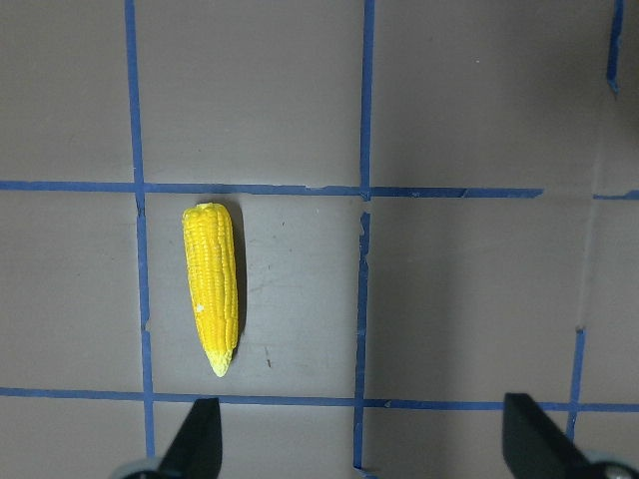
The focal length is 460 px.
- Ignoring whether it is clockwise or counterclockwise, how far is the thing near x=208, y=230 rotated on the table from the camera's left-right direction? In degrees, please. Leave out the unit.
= 86
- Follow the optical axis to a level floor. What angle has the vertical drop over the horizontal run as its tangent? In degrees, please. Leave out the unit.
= 81
